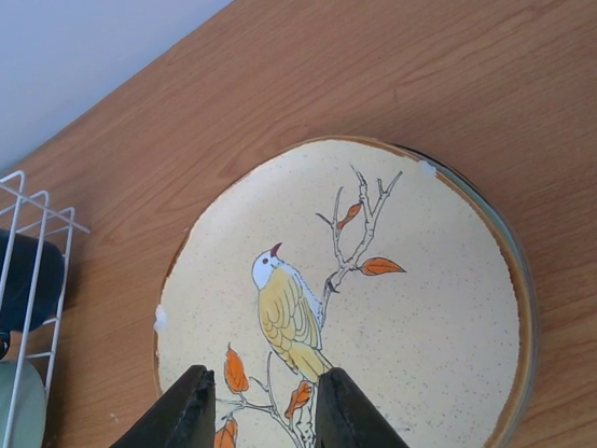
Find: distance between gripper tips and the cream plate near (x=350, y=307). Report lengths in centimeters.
About 12.5 centimeters.
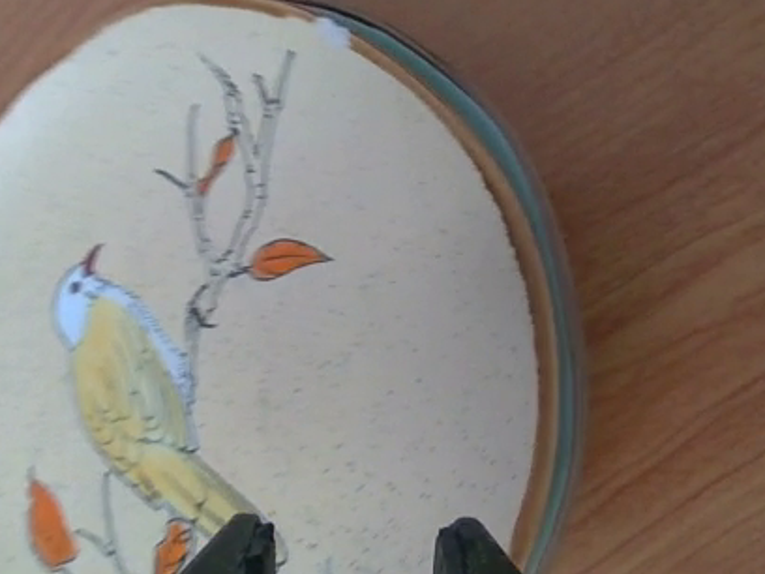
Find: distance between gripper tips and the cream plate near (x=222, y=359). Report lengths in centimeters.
About 9.2 centimeters.
